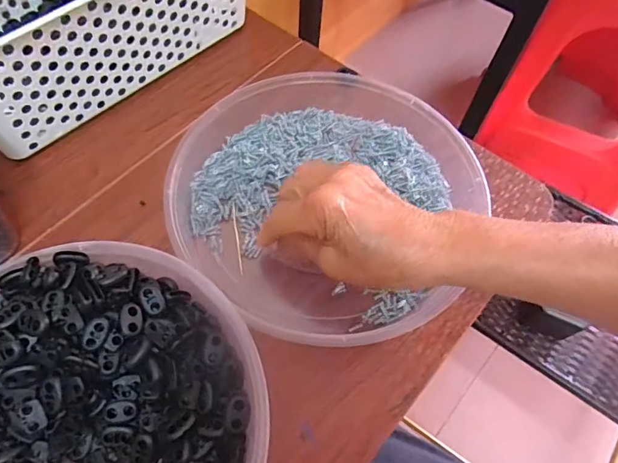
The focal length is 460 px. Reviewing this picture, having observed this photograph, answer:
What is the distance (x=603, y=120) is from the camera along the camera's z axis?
3.950 ft

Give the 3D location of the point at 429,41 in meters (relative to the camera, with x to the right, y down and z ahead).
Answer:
(0.384, -0.611, 1.505)

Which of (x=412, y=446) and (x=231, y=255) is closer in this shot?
(x=231, y=255)

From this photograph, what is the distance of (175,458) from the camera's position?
10.48 inches

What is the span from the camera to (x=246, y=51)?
18.03 inches

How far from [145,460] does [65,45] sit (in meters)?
0.295

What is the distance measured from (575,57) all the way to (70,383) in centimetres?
129.7

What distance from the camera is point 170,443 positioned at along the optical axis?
0.267m

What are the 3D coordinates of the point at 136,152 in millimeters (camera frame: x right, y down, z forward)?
(-151, -69, 393)

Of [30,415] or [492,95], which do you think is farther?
[492,95]

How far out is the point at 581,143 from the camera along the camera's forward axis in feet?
2.858

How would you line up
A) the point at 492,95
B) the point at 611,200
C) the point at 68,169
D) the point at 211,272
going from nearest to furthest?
the point at 211,272 → the point at 68,169 → the point at 492,95 → the point at 611,200

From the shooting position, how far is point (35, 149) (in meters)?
0.374

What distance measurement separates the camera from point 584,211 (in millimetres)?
650

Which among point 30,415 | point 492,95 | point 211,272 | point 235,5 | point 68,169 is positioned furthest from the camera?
point 492,95

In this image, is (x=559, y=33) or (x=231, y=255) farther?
(x=559, y=33)

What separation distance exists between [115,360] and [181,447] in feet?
0.214

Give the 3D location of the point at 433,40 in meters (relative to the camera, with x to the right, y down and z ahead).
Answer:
(0.396, -0.611, 1.501)

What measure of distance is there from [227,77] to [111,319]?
269 millimetres

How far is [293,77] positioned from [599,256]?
26.6cm

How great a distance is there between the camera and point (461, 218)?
0.276 metres

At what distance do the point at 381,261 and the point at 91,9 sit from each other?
0.277m

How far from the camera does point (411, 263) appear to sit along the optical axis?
26.8cm
